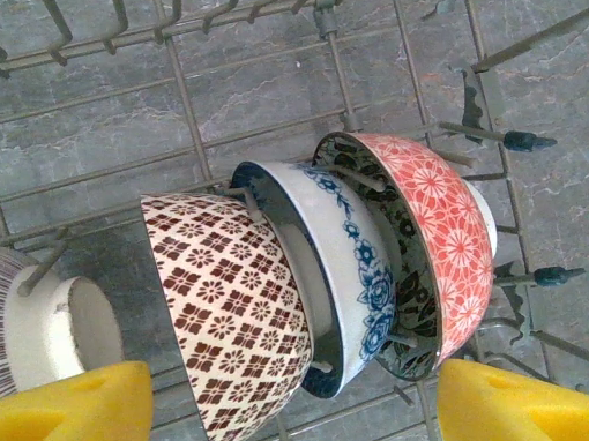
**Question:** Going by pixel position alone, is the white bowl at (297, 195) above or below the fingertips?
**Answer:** above

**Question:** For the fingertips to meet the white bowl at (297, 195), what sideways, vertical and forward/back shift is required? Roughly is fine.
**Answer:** right by 0 cm, up by 0 cm, forward by 9 cm

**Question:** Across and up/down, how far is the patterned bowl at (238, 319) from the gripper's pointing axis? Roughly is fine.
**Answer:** left by 2 cm, down by 3 cm

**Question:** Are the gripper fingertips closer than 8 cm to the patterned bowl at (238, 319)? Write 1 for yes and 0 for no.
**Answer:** 1

